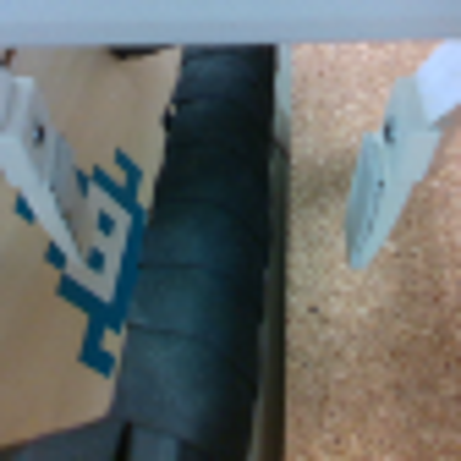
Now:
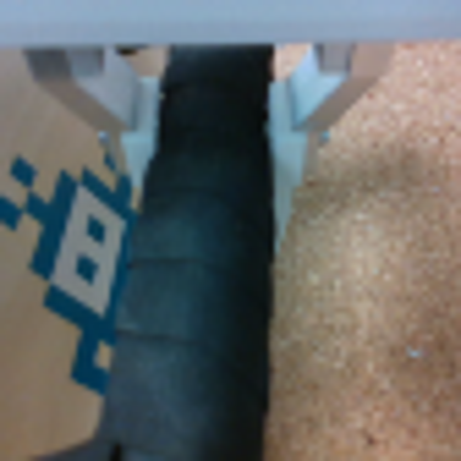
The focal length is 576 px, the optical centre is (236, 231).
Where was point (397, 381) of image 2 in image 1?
out of view
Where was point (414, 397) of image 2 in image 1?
out of view
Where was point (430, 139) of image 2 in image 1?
out of view
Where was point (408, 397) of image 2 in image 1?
out of view
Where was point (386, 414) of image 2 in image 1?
out of view
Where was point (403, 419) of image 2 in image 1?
out of view
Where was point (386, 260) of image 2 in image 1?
out of view
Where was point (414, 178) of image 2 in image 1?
out of view
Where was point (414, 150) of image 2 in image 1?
out of view
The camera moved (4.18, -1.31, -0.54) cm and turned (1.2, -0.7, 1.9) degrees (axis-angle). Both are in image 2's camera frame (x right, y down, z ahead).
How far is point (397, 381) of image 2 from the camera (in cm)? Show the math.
In image 1: out of view, so can't triangulate
Depth ≈ 24.2 cm
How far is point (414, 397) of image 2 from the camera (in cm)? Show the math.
In image 1: out of view, so can't triangulate
Depth ≈ 23.5 cm
